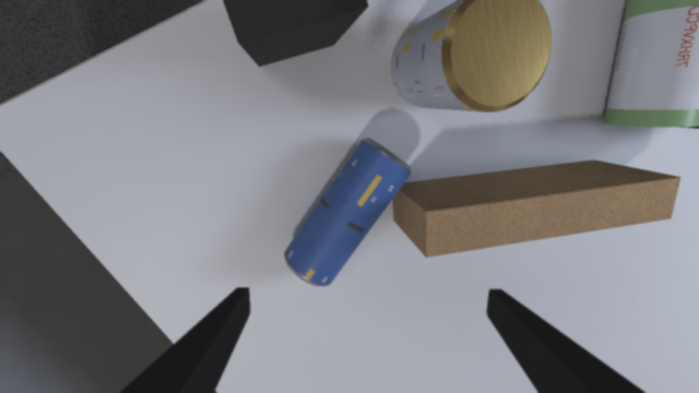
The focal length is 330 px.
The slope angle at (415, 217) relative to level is 90 degrees.
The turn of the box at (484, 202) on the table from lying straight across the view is 4 degrees.
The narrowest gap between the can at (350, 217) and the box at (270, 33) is 80 mm.
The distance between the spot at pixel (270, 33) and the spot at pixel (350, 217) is 156 mm.
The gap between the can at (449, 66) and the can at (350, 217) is 48 mm.
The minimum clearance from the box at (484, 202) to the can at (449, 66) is 71 mm.
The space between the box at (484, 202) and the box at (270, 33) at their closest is 138 mm.
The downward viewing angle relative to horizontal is 70 degrees.
